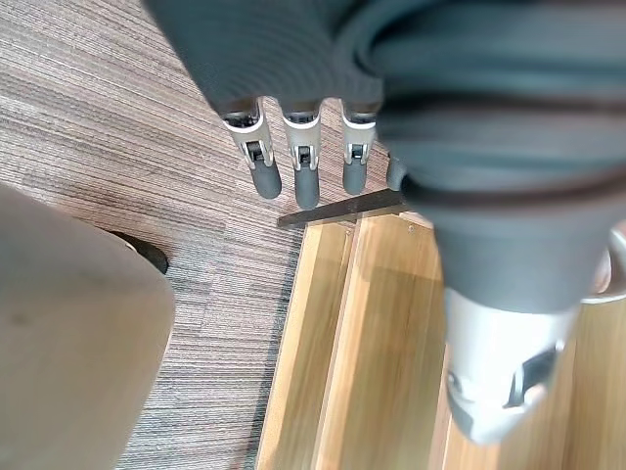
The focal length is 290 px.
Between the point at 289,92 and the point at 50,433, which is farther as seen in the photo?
the point at 50,433

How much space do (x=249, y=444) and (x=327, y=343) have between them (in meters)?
0.294

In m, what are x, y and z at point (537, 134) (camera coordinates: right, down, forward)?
(0.035, -0.018, 0.047)

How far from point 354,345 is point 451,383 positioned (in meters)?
0.301

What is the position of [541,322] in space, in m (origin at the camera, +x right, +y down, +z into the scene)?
(0.046, 0.016, 0.062)

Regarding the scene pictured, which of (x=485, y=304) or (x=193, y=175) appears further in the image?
(x=193, y=175)

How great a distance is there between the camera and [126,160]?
509 millimetres

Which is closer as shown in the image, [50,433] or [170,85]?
[50,433]

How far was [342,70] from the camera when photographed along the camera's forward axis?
68 mm

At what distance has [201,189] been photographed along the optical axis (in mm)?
566

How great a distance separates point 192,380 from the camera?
574 mm

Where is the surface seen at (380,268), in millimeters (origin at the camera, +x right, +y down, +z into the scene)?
(76, 32, 379)

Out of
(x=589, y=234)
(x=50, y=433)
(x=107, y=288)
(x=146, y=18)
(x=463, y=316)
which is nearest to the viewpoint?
(x=589, y=234)

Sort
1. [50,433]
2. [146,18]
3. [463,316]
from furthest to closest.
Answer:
[146,18], [50,433], [463,316]

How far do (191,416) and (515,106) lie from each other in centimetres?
69.8

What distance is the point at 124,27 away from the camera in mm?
506

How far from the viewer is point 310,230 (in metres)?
0.568

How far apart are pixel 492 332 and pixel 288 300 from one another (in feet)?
1.999

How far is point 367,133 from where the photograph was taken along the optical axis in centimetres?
14.9

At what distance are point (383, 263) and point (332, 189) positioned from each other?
14.39 inches

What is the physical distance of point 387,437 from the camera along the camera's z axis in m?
0.375

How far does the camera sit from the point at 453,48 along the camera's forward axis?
48 mm

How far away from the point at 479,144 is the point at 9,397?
0.160 m
